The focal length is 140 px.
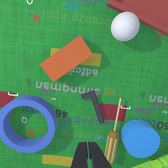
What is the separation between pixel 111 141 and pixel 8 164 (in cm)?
20.8

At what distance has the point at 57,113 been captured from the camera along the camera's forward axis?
247 mm

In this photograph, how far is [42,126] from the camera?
251 mm

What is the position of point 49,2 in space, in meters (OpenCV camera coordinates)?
(-0.054, -0.127, 0.210)

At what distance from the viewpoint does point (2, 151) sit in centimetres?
25.9

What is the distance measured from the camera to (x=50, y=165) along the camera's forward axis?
0.880ft

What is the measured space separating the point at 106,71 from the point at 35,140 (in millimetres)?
182

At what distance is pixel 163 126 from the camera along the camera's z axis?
25.8 cm

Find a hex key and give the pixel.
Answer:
[95,104]

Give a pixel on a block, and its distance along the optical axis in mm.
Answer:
(66, 58), 205 mm

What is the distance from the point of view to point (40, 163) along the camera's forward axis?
0.267 m

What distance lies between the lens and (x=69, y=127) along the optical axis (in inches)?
9.97

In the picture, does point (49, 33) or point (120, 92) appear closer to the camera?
point (49, 33)

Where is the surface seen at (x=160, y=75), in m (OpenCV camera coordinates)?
(0.131, -0.014, 0.239)

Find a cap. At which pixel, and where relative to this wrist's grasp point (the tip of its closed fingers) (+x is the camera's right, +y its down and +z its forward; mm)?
[140,138], offset (91, 41, 117)

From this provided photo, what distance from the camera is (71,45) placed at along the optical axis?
0.201m

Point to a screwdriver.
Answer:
[112,141]

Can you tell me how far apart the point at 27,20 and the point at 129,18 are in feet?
0.507

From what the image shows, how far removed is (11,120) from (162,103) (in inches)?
10.87

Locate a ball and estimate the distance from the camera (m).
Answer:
[125,26], 0.184 m
